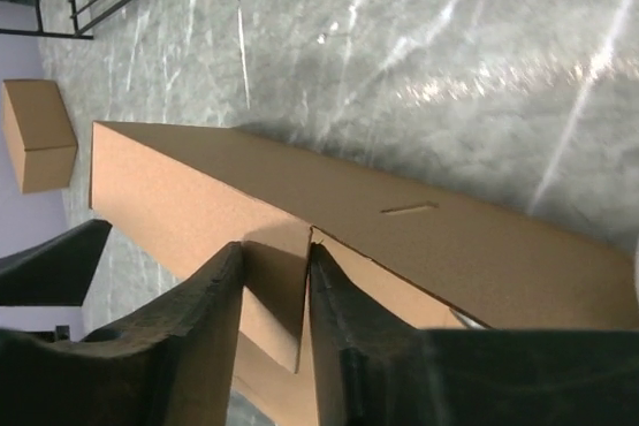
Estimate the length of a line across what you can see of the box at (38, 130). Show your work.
Real size ≈ 14.8 cm
Opposite edges: (25, 79), (53, 189)
Size in pixels = √((53 − 25)² + (189 − 79)²) = 114 px
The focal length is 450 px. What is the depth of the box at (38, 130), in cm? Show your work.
Depth = focal length × real size ÷ size in pixels = 450 × 14.8 ÷ 114 = 58.4 cm
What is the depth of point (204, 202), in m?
0.164
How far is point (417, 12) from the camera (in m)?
0.187
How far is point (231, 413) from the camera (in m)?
0.374
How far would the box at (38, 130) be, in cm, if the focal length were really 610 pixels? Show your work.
Depth = focal length × real size ÷ size in pixels = 610 × 14.8 ÷ 114 = 79.2 cm
